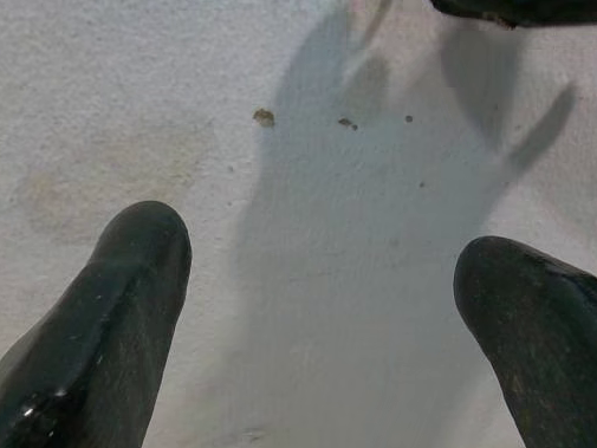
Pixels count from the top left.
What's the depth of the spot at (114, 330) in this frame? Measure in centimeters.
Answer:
Estimated at 6.3 cm.
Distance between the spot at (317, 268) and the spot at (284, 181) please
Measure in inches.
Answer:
Approximately 2.0 in.
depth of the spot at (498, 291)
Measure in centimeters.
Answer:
The spot at (498, 291) sits about 8.9 cm away.
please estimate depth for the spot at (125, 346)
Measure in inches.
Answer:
I'd say 2.6 in.
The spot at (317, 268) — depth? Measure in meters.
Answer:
It's roughly 0.229 m from the lens.
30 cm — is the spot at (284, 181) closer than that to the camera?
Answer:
yes
